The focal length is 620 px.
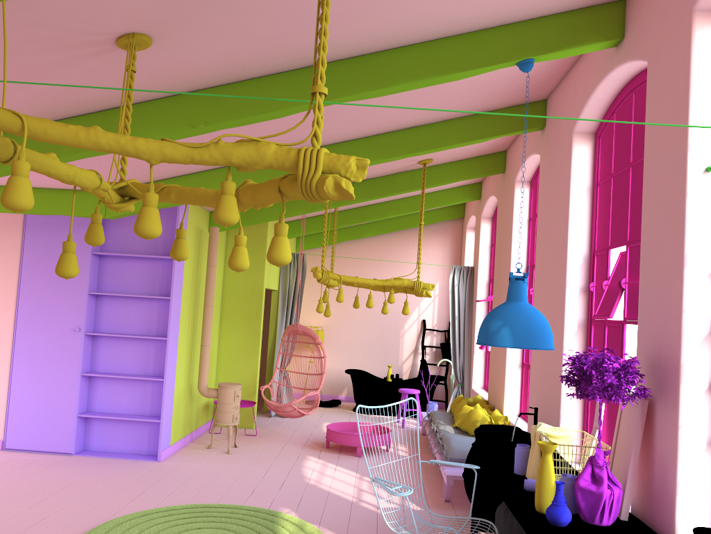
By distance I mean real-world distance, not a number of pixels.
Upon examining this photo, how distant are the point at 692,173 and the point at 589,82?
1.97 m

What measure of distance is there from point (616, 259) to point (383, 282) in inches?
124

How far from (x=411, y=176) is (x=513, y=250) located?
1.73 meters

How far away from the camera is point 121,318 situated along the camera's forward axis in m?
7.36

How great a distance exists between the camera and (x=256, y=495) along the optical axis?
6.03m

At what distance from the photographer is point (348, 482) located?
21.9ft

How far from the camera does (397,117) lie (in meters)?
5.89

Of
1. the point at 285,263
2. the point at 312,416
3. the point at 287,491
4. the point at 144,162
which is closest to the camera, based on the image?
the point at 285,263

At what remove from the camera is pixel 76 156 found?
4396 mm

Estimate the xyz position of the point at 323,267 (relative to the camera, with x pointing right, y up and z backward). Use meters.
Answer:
(-0.40, 0.08, -7.60)

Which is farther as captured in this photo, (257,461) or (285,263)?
(257,461)

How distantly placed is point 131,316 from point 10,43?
4.52 metres

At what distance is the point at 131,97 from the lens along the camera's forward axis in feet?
11.4

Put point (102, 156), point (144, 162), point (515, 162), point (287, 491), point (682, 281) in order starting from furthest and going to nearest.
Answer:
point (515, 162)
point (287, 491)
point (144, 162)
point (102, 156)
point (682, 281)

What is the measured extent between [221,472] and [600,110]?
5.24 meters

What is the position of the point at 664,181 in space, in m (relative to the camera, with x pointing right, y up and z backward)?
(1.75, 0.52, -3.48)

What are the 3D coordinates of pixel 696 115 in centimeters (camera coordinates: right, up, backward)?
(180, 83, -325)

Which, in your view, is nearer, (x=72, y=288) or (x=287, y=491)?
(x=287, y=491)

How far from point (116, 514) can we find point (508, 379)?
457 cm

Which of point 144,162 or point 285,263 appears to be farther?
point 144,162

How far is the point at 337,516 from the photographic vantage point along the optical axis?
5.58 meters

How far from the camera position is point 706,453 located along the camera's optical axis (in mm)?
3147

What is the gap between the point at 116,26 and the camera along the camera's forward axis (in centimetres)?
330
